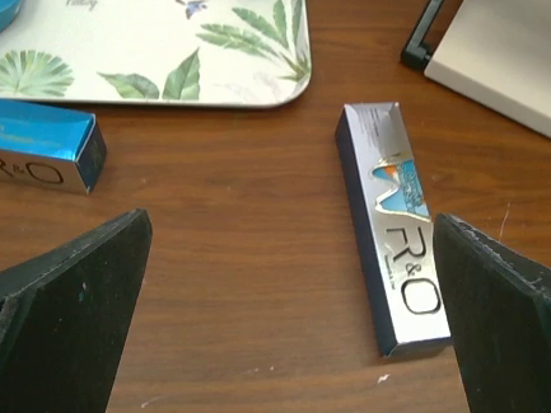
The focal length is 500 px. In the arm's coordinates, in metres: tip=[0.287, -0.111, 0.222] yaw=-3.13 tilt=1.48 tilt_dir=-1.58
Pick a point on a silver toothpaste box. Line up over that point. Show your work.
Silver toothpaste box: pixel (390, 211)
Going straight down, the gripper lands at: (257, 376)
Error right in the image ≈ 0.086 m
Error up in the image ≈ 0.102 m
Image right, in the arm's axes = (cos(yaw), sin(yaw)) = (cos(-3.13), sin(-3.13)) = (-1.000, -0.012)
Image up, in the arm's axes = (-sin(yaw), cos(yaw)) = (0.012, -1.000)
Move = error right · image right + error up · image up = 0.086 · (-1.000, -0.012) + 0.102 · (0.012, -1.000) = (-0.085, -0.103) m
Goal = tip + move = (0.287, -0.111) + (-0.085, -0.103) = (0.202, -0.214) m
Length of the move = √((-0.085)² + (-0.103)²) = 0.134 m
Lined up before moving (within 0.02 m)? 0.134 ≥ 0.02, so no
